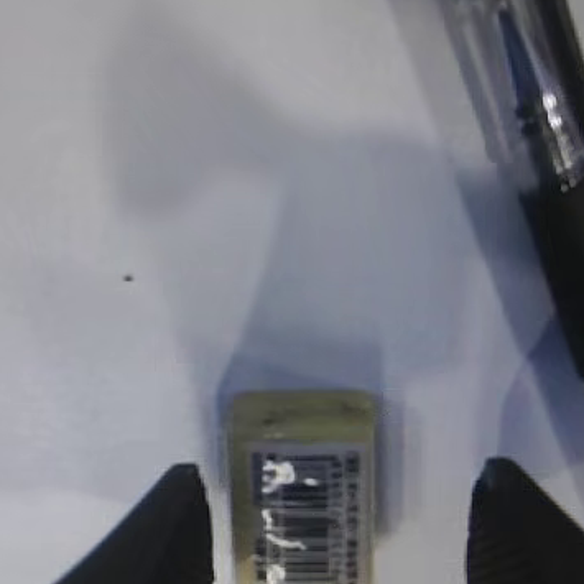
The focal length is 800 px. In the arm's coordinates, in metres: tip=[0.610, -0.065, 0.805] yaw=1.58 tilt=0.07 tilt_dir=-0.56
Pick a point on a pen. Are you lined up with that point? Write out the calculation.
Pen: at (571, 214)
Spot straight below the gripper: (334, 485)
Offset right in the picture ≈ 0.031 m
Offset up in the picture ≈ 0.042 m
Picture right, in the arm's axes = (cos(yaw), sin(yaw)) = (cos(1.58), sin(1.58)) = (-0.009, 1.000)
Picture up, in the arm's axes = (-sin(yaw), cos(yaw)) = (-1.000, -0.009)
Move = offset right × picture right + offset up × picture up = 0.031 × (-0.009, 1.000) + 0.042 × (-1.000, -0.009) = (-0.042, 0.031) m
Goal = tip + move = (0.610, -0.065) + (-0.042, 0.031) = (0.568, -0.034) m
Length of the move = √((-0.042)² + 0.031²) = 0.052 m
Lined up (within 0.02 m)? 0.052 ≥ 0.02, so no
